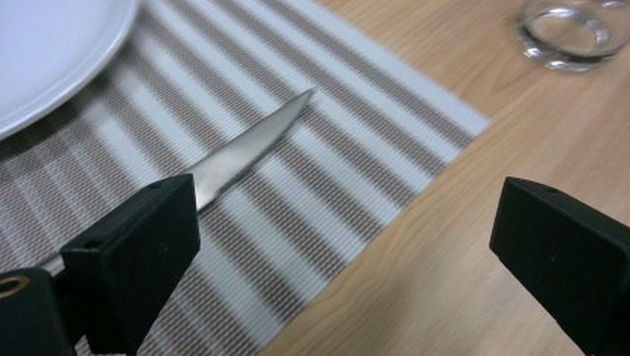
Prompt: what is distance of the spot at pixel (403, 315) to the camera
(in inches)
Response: The camera is 4.9 inches from the spot at pixel (403, 315).

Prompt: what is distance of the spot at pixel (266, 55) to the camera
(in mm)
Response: It's 186 millimeters away.

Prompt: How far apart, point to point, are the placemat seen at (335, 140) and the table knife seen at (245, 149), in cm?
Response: It comes to 4.3 centimeters.

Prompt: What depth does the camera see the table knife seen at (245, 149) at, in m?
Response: 0.151 meters from the camera.

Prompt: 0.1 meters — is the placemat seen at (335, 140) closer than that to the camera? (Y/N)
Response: N

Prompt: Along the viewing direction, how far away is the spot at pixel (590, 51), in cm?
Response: About 17.7 centimeters from the camera.

